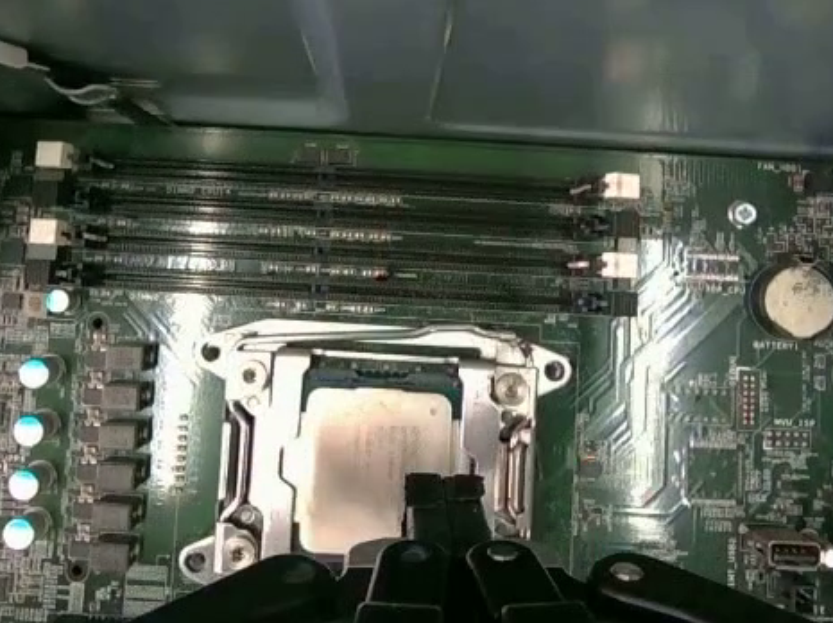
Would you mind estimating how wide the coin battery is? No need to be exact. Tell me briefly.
Maybe 2cm.

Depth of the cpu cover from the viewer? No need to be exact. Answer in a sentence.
Its depth is about 19cm.

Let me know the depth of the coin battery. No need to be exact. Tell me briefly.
Looks like 19cm.

